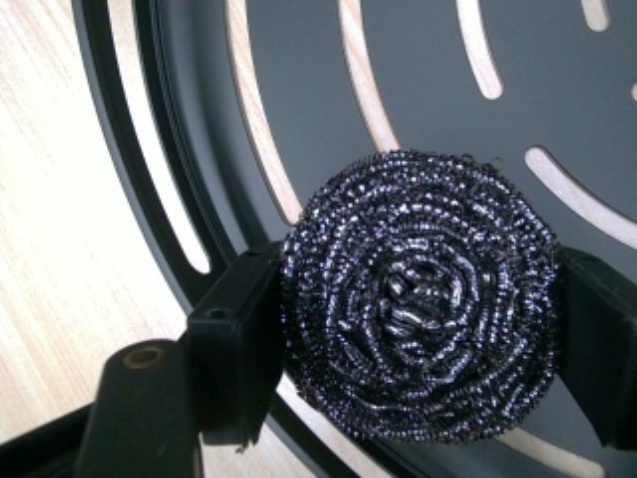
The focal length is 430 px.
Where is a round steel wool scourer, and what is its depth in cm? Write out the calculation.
Position in the image: (421, 267)
Edges: (421, 154), (421, 441)
Size in the image = 441 - 154 = 287 px
Physical size ≈ 5.5 cm
Depth = focal length * physical size / size in the image = 430 * 5.5 / 287 = 8.2 cm
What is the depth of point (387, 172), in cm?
8.2
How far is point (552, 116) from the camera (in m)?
0.147
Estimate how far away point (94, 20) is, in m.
0.154
